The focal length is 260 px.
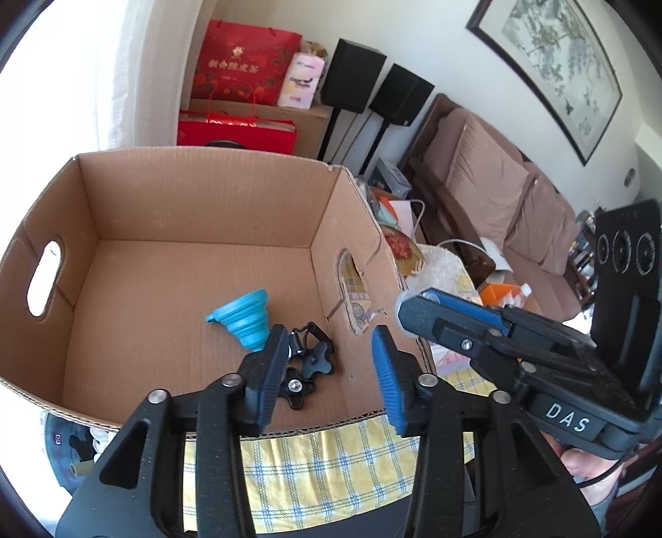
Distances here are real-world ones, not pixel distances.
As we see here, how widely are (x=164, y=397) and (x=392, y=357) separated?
8.6 centimetres

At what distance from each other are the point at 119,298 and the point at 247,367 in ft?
0.845

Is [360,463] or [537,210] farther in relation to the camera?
[537,210]

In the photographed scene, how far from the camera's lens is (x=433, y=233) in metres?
0.818

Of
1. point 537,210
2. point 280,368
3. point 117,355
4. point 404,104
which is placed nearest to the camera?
point 280,368

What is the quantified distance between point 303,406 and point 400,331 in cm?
12.9

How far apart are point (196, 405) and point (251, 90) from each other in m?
0.648

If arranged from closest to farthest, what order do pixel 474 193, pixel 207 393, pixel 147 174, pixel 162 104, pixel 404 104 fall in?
pixel 207 393
pixel 147 174
pixel 162 104
pixel 404 104
pixel 474 193

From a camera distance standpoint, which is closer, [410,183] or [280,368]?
[280,368]

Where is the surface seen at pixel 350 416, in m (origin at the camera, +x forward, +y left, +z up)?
(0.234, -0.024, -0.159)

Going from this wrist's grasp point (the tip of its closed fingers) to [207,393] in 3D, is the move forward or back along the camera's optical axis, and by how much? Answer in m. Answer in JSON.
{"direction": "back", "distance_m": 0.063}

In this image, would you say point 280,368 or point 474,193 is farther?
point 474,193

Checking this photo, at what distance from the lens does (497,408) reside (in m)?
0.057

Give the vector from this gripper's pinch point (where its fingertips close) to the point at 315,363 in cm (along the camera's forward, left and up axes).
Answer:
(11.4, 1.2, -6.5)

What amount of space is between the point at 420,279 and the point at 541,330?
22.1 cm

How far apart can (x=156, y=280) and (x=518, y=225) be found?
164.1 centimetres

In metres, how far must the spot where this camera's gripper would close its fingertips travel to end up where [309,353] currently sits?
0.136

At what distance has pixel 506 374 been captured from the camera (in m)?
0.070

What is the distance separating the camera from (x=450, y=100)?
89.4 centimetres

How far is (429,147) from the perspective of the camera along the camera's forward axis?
3.376ft

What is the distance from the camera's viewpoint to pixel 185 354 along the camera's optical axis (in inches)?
8.73

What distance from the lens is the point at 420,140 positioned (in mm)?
1021

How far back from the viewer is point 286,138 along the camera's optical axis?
1.770ft

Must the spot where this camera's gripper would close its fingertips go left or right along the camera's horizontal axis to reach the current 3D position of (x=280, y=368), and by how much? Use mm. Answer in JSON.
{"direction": "left", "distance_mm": 19}

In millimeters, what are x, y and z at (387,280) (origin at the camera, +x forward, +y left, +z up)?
(197, -47, -11)

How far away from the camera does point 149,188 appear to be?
0.762 feet

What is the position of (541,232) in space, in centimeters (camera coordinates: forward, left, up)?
(121.1, -140.5, 21.9)
